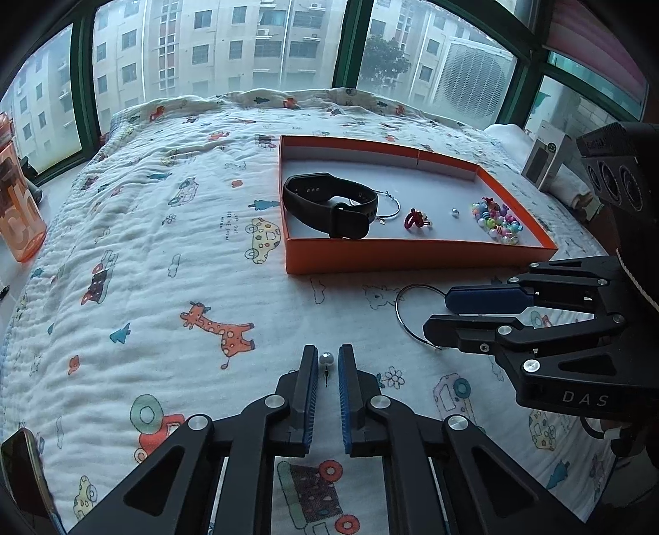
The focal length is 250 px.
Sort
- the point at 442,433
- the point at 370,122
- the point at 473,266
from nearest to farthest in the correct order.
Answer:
the point at 442,433, the point at 473,266, the point at 370,122

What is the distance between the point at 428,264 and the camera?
18.3 cm

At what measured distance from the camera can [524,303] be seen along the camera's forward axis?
119mm

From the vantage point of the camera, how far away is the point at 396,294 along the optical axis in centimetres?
16.9

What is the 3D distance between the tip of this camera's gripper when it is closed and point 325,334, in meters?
0.015

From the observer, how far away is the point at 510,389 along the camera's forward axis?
12.9 cm

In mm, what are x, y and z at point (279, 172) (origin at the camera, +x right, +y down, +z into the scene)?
(-42, -96, 194)

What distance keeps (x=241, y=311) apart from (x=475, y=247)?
0.578 ft

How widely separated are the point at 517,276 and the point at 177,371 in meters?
0.210

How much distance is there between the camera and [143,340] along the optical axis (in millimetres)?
120

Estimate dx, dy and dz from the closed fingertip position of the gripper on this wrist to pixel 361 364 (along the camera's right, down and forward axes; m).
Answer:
(0.017, 0.008, 0.003)

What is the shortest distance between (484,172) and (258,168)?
329 millimetres

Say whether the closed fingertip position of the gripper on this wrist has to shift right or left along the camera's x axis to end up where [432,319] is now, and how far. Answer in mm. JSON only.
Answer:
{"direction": "right", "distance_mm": 57}

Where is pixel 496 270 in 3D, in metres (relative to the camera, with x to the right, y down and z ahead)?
(0.159, -0.016, 0.205)

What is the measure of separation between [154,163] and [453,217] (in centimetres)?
37.5

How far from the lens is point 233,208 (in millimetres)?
206

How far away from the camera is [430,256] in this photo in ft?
0.574

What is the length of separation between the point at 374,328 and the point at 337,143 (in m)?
0.239

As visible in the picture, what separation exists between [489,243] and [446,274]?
46 mm

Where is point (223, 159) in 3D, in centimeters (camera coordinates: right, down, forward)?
(-13.2, -15.7, 26.5)

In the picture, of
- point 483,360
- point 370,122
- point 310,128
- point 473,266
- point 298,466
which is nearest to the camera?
point 298,466

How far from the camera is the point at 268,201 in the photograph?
0.716 ft

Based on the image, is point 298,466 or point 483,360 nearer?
point 298,466

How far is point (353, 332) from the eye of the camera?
5.75 inches

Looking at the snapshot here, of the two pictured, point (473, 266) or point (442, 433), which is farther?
point (473, 266)

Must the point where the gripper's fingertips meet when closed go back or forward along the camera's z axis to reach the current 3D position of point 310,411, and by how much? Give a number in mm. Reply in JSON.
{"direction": "back", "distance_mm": 49}

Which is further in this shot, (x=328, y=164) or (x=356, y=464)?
(x=328, y=164)
